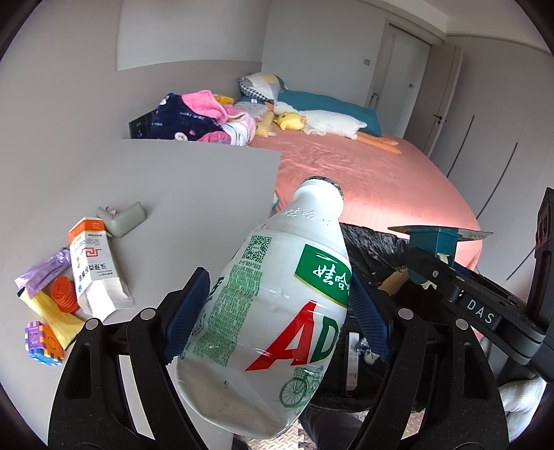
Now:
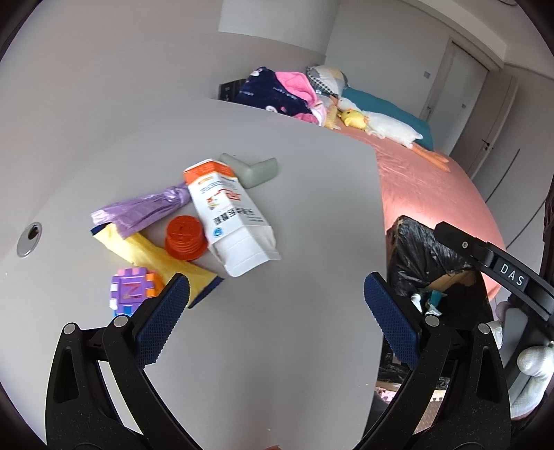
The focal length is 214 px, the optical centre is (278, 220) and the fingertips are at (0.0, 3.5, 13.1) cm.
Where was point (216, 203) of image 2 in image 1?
[80, 261]
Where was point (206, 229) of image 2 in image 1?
[75, 286]
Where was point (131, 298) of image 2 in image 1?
[33, 343]
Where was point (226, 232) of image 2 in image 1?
[83, 288]
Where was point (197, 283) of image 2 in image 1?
[69, 331]
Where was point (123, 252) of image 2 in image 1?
[35, 308]
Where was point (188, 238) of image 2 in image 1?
[61, 296]
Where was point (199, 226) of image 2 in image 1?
[70, 284]
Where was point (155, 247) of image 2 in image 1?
[52, 303]
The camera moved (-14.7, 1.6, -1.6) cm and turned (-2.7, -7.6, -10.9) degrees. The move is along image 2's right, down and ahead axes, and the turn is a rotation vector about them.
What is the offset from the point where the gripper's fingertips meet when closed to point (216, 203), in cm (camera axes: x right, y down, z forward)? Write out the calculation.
Same point in image 1: (80, 261)
Lens distortion: too large to triangulate
Estimated depth ≈ 21.1 cm
Right of the camera ≈ -6.3 cm
Down from the camera ≈ -1.8 cm
Offset = (right, down, depth) - fingertips = (-6.3, -1.8, 21.1) - (0.0, 3.5, 13.1) = (-6.3, -5.3, 8.0) cm
Between the fingers? no
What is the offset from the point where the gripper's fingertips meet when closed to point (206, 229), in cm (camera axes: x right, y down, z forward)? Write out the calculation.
Same point in image 1: (75, 286)
Lens distortion: too large to triangulate
Estimated depth ≈ 19.8 cm
Right of the camera ≈ -6.9 cm
Down from the camera ≈ 0.8 cm
Offset = (right, down, depth) - fingertips = (-6.9, 0.8, 19.8) - (0.0, 3.5, 13.1) = (-6.9, -2.7, 6.7) cm
Between the fingers? no
